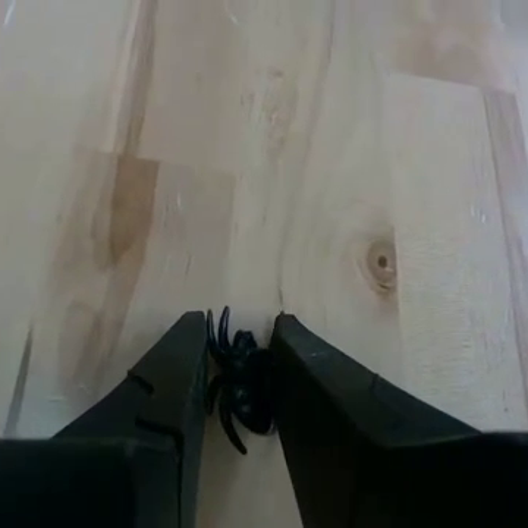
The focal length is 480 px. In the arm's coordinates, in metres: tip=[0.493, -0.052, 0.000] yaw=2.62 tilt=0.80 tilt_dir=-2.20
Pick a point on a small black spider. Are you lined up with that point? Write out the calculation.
Small black spider: at (238, 395)
Where the gripper would land if it went straight down: (244, 341)
Error right in the picture ≈ -0.002 m
Error up in the picture ≈ -0.013 m
Picture right, in the arm's axes = (cos(yaw), sin(yaw)) = (cos(2.62), sin(2.62)) = (-0.867, 0.498)
Picture up, in the arm's axes = (-sin(yaw), cos(yaw)) = (-0.498, -0.867)
Move = error right * picture right + error up * picture up = -0.002 * (-0.867, 0.498) + (-0.013) * (-0.498, -0.867) = (0.008, 0.010) m
Target = tip + move = (0.493, -0.052) + (0.008, 0.010) = (0.501, -0.042) m
Length of the move = sqrt(0.008^2 + 0.010^2) = 0.013 m
Lined up (within 0.02 m)? 0.013 < 0.02, so yes
